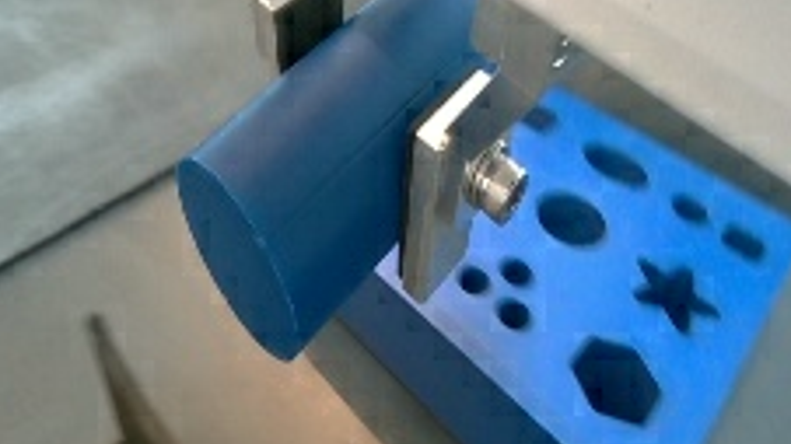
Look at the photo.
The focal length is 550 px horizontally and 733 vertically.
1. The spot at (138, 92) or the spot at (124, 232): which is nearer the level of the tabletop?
It's the spot at (124, 232).
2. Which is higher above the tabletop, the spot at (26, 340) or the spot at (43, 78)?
The spot at (43, 78) is higher.
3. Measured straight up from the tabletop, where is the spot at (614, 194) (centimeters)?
Its height is 5.0 centimetres.
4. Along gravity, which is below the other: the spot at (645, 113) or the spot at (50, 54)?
It's the spot at (645, 113).
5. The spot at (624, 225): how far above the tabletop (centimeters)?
Its height is 4.9 centimetres.
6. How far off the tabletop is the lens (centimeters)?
It's 25.3 centimetres up.
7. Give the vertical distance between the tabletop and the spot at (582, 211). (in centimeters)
It's 4.4 centimetres up.
